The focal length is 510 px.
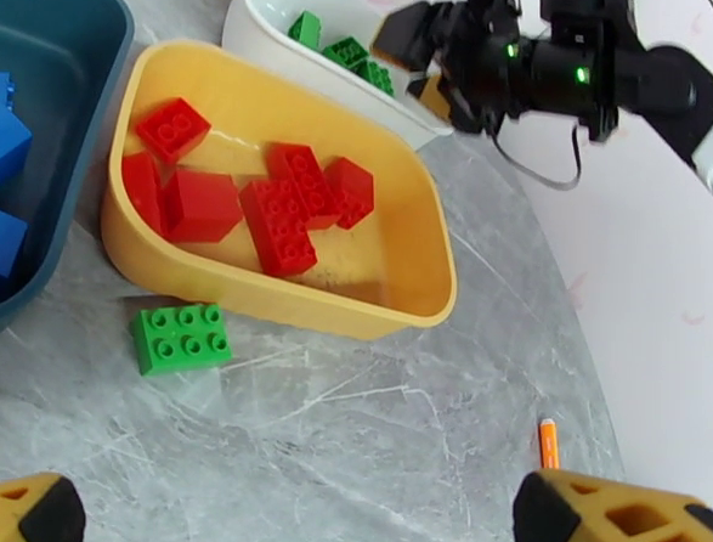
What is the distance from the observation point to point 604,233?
66.2 centimetres

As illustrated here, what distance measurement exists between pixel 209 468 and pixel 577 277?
597mm

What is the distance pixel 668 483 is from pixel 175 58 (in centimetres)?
77.5

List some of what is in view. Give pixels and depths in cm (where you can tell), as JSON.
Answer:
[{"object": "yellow container", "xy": [232, 291], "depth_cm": 25.9}, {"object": "white tub", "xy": [366, 108]}]

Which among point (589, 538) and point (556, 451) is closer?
point (589, 538)

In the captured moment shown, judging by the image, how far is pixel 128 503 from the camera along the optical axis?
0.214 meters

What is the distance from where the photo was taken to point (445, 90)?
0.361 m

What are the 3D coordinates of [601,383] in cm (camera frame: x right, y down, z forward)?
(35.6, 16.1, 65.4)

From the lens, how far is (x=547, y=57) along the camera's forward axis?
303mm

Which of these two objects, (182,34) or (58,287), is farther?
(182,34)

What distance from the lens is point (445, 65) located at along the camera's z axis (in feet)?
1.113

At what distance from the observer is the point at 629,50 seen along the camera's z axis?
269 millimetres

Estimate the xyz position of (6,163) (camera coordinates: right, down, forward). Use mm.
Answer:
(-183, -56, 217)

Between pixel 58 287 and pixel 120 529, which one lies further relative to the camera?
pixel 58 287

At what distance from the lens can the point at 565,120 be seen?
26.97 inches

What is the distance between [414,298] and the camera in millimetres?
375

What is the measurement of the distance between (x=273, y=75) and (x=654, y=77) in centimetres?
25.1

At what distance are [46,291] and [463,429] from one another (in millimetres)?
325
